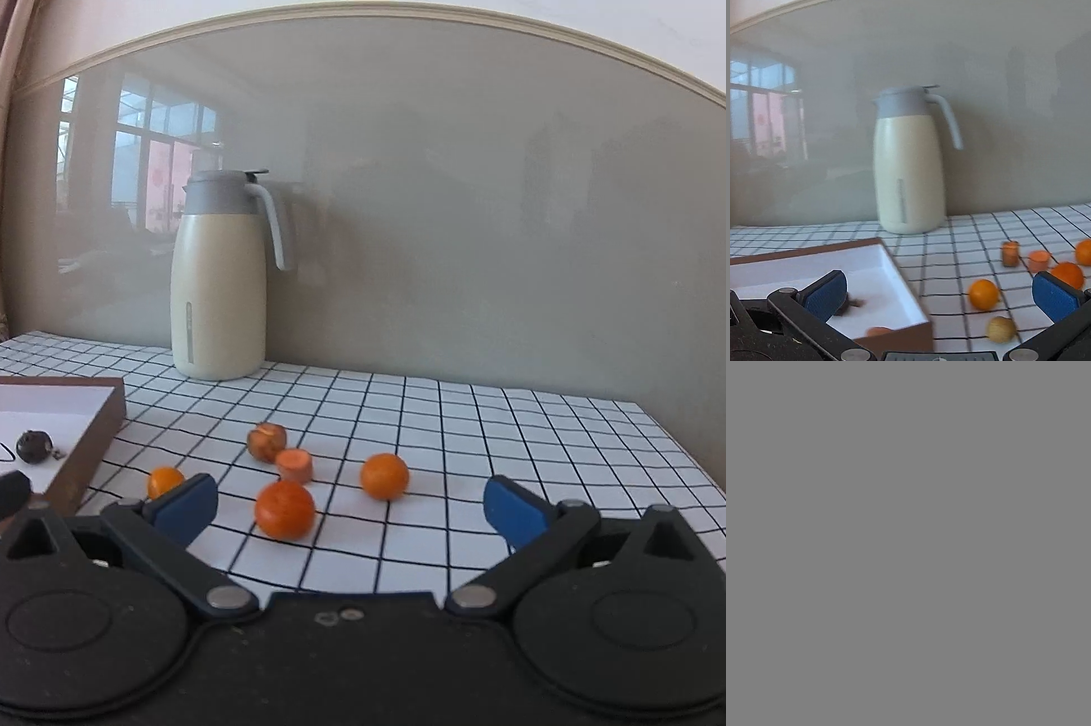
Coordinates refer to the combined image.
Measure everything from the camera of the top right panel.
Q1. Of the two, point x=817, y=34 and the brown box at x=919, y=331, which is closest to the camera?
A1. It looks like the brown box at x=919, y=331 is nearer.

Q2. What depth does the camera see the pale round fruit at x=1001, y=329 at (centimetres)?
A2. It's 21.2 centimetres away.

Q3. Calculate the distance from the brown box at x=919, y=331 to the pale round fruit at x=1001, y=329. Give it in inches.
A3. Approximately 2.8 inches.

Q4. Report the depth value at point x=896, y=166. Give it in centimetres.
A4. Estimated at 50.9 centimetres.

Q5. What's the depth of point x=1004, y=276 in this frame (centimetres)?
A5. About 33.9 centimetres.

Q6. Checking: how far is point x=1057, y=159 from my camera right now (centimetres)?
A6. That's 59.9 centimetres.

